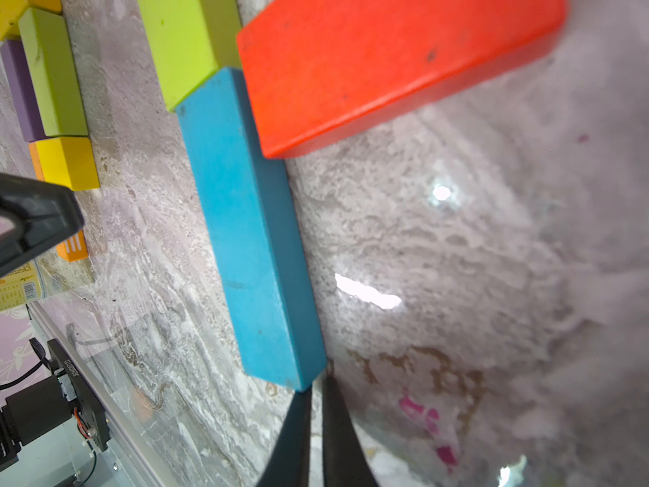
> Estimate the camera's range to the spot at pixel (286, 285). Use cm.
8.1 cm.
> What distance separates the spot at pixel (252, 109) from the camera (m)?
0.069 m.
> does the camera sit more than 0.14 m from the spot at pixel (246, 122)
No.
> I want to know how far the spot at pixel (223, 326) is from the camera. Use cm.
13.0 cm.
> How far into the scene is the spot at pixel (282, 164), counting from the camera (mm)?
82 mm.
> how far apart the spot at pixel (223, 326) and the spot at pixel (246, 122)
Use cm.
9.2 cm.
